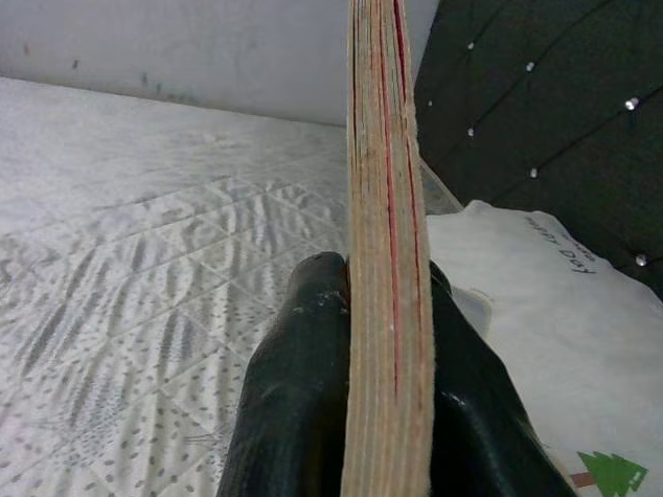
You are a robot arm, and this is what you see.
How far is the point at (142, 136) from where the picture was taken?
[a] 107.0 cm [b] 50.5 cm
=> a
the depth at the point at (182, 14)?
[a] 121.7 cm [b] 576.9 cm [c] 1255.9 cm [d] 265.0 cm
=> a
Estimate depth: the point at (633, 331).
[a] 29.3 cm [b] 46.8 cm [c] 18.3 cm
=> b
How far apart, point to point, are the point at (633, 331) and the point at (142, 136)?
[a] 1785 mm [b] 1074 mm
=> b
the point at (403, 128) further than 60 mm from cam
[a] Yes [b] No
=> a
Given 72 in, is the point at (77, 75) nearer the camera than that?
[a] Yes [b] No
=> a
